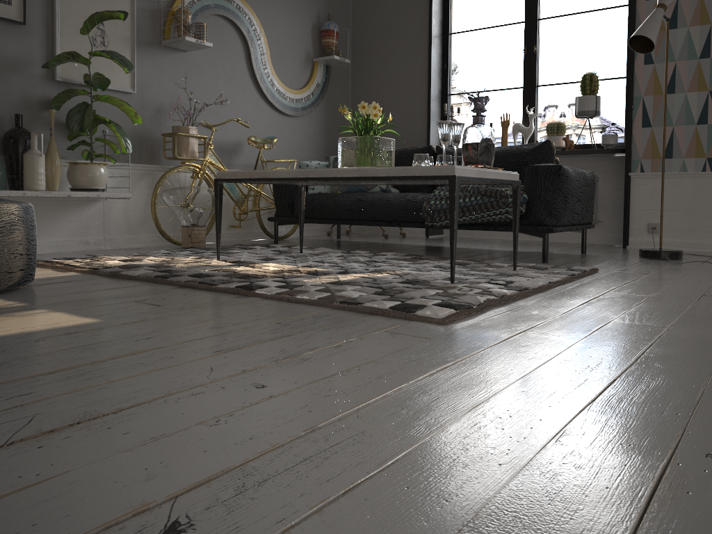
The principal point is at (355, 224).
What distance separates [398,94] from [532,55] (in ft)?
4.36

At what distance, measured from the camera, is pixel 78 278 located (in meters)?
2.71

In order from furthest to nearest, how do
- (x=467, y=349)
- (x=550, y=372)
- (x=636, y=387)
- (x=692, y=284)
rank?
1. (x=692, y=284)
2. (x=467, y=349)
3. (x=550, y=372)
4. (x=636, y=387)

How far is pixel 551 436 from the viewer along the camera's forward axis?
0.96 metres

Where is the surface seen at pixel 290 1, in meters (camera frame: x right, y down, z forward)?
(-0.60, -2.05, 5.66)

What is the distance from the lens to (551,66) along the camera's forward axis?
36.0 m

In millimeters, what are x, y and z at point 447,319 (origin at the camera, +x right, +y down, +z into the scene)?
(272, 281, 1827)

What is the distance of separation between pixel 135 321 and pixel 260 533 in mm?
1253

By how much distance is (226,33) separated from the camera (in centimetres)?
504

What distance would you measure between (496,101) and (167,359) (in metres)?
38.6

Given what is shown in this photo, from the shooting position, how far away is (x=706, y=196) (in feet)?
15.0

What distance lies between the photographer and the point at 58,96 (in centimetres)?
383

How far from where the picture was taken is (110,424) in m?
0.98

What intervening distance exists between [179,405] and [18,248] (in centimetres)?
156

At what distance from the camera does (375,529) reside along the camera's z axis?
68 centimetres

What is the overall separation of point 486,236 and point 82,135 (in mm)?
3647

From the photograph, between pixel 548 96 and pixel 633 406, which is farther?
pixel 548 96

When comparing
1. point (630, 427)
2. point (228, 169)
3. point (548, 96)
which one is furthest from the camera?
point (548, 96)

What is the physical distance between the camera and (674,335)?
1.70m

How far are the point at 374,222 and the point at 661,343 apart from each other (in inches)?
109

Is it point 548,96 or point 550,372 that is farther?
point 548,96

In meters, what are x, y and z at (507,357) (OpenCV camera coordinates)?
(0.35, 0.31, 1.43)

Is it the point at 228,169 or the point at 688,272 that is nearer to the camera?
the point at 688,272
